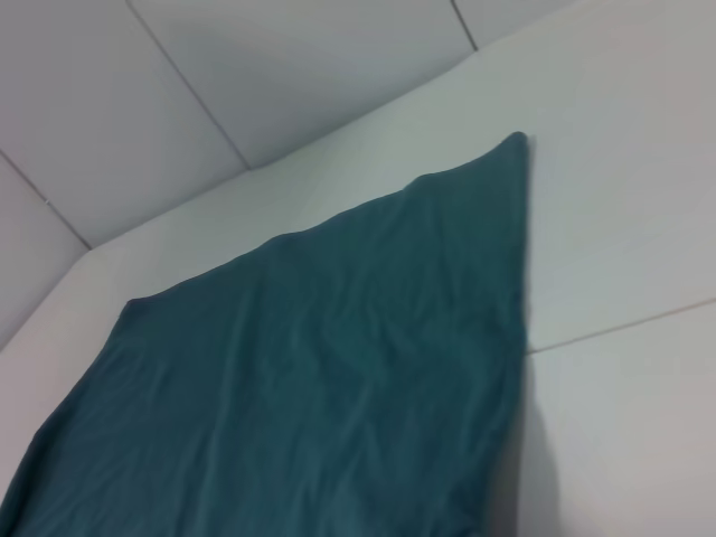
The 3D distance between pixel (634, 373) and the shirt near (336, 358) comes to 226 mm.
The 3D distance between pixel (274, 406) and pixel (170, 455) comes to 98 mm.
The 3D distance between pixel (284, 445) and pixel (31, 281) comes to 828 mm.
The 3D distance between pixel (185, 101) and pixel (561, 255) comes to 712 mm.
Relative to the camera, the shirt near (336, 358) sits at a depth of 510 mm.
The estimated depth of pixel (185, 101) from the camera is 1000 mm.
